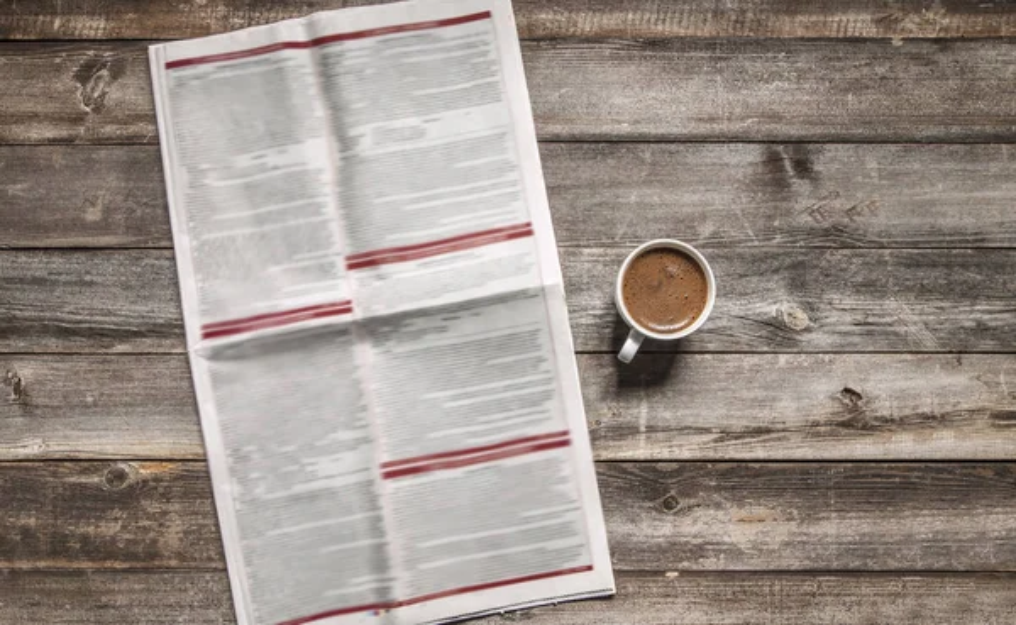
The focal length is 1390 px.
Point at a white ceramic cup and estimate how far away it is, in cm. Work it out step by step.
Pixel: (647, 332)
Endpoints: (622, 361), (693, 248)
Apparent size = sqrt((693 - 622)^2 + (361 - 248)^2) = 133 px
Actual size ≈ 10.2 cm
Distance = focal length * actual size / apparent size = 1390 * 10.2 / 133 = 106.6 cm
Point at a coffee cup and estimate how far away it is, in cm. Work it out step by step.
Pixel: (662, 293)
Endpoints: (622, 361), (691, 248)
Apparent size = sqrt((691 - 622)^2 + (361 - 248)^2) = 132 px
Actual size ≈ 10.2 cm
Distance = focal length * actual size / apparent size = 1390 * 10.2 / 132 = 107.4 cm
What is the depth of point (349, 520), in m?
1.084
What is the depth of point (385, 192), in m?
1.096
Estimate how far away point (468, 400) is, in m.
1.089
